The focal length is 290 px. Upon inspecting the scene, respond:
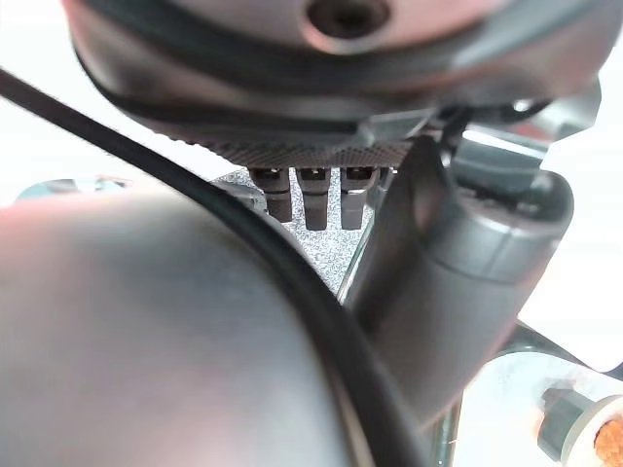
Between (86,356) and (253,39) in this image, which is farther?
(86,356)

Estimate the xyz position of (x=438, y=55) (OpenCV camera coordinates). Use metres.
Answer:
(0.018, -0.031, 0.048)

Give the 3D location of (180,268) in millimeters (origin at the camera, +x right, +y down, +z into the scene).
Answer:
(-40, 7, 81)

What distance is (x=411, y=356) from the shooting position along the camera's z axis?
0.247ft

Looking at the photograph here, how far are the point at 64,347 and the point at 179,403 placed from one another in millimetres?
31

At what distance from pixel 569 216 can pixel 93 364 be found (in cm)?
10.8

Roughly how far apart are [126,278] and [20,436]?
0.128ft

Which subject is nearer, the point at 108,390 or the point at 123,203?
the point at 108,390

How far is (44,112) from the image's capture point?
9.7 cm

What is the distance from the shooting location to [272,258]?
0.086 m

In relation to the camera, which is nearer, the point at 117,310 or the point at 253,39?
the point at 253,39

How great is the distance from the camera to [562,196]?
0.208 ft

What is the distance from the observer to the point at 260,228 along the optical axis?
88 millimetres

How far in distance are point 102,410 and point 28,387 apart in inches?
0.67

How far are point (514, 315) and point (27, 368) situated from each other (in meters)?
0.111

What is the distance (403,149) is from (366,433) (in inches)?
2.54

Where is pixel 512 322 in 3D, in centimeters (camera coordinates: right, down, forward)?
(4.5, 1.9, 7.1)

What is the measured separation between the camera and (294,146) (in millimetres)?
70

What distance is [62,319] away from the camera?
70 millimetres

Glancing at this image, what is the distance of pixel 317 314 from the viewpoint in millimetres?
78

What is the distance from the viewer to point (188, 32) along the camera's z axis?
4.5cm
